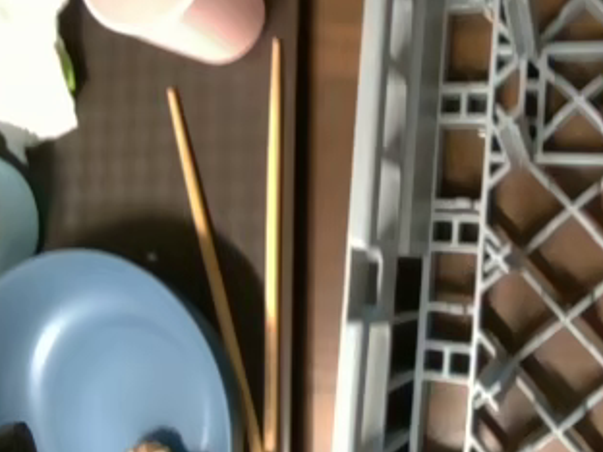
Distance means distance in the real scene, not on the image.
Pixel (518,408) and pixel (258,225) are 17.8 cm apart.
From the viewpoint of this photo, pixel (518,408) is 31.1 cm away.
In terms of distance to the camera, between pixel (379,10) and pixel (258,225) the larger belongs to pixel (258,225).
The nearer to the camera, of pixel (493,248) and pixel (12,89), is pixel (493,248).
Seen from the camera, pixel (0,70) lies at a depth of 43.1 cm.
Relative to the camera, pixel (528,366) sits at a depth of 30.9 cm.
